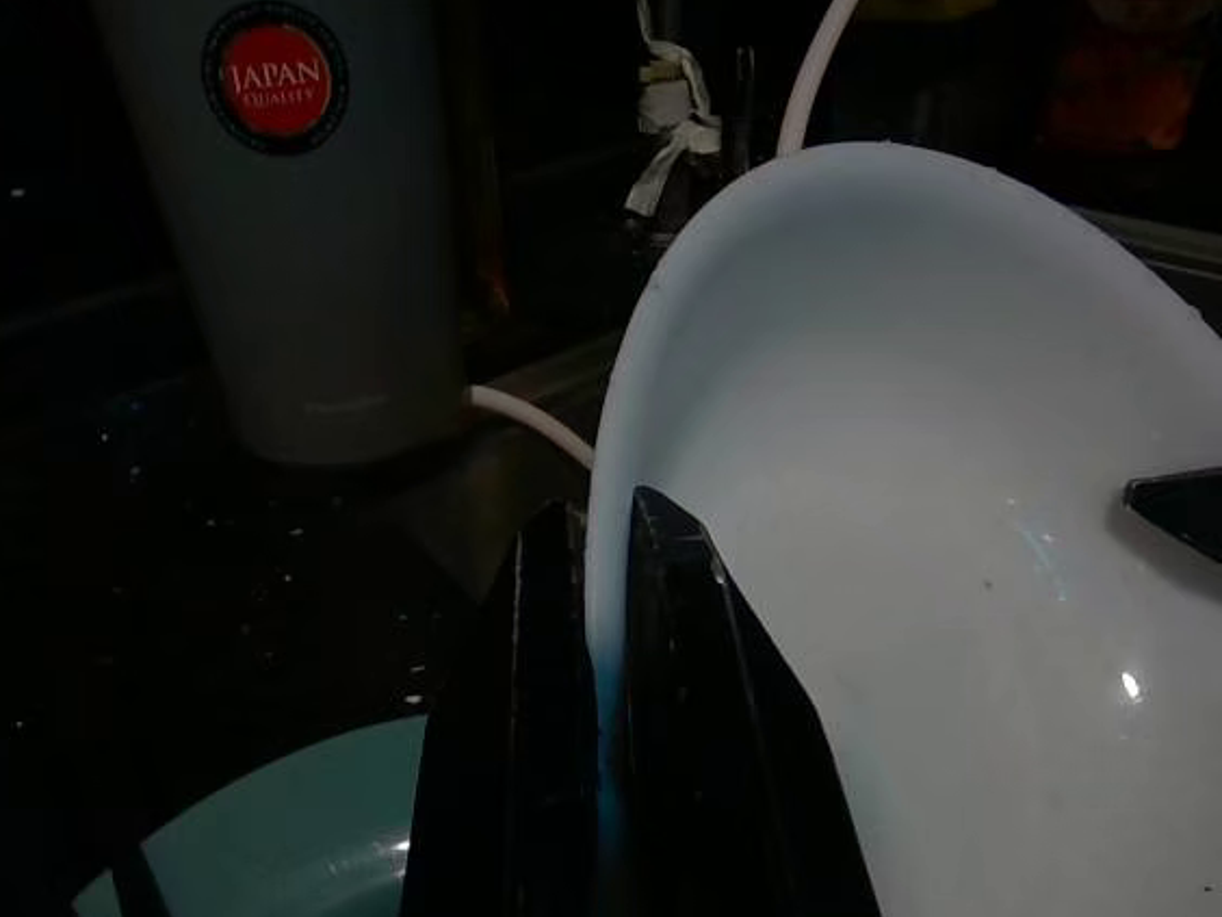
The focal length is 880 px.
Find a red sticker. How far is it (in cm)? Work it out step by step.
Pixel: (278, 81)
Edge pixels: (275, 3), (275, 150)
Size in pixels = 150 - 3 = 147 px
True size ≈ 4.6 cm
Distance from the camera = focal length * true size / size in pixels = 880 * 4.6 / 147 = 27.5 cm
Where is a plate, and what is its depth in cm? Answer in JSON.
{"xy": [943, 493], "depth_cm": 15.0}
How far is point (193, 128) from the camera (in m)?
0.299
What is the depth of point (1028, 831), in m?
0.133
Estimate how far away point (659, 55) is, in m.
0.499
